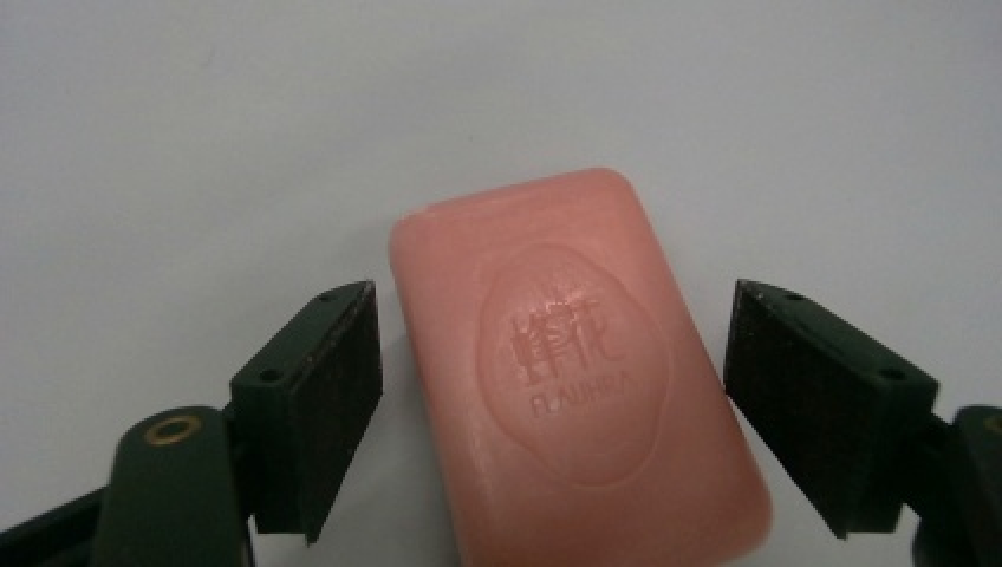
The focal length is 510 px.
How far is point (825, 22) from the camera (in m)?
0.164
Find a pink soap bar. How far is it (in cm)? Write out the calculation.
Pixel: (599, 471)
Endpoints: (430, 418), (704, 353)
Apparent size = sqrt((704 - 430)^2 + (418 - 353)^2) = 282 px
Actual size ≈ 5.0 cm
Depth = focal length * actual size / apparent size = 510 * 5.0 / 282 = 9.0 cm
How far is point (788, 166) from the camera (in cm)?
14.2
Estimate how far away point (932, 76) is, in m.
0.157
